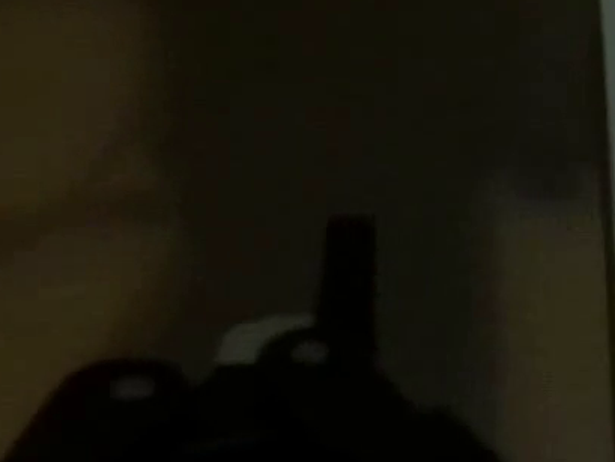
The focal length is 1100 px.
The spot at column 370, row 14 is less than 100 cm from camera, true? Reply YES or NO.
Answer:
YES.
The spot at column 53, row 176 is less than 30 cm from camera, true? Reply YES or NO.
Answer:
NO.
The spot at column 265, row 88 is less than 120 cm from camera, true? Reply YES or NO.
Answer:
YES.
